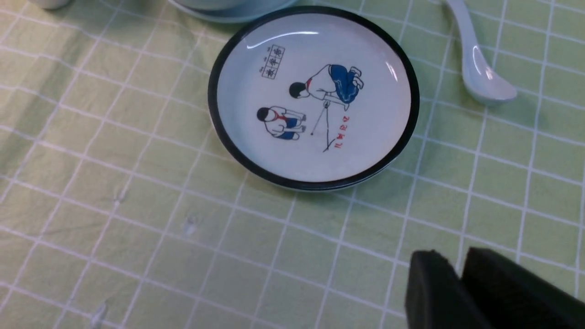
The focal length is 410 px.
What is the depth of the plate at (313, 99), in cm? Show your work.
Actual span ≈ 18.9 cm
Opposite edges: (208, 98), (418, 98)
Apparent span = 418 - 208 = 210 px
Depth = focal length · actual span / apparent span = 410 · 18.9 / 210 = 36.9 cm
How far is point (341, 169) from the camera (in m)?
0.36
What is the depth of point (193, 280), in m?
0.34
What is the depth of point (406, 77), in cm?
38.0
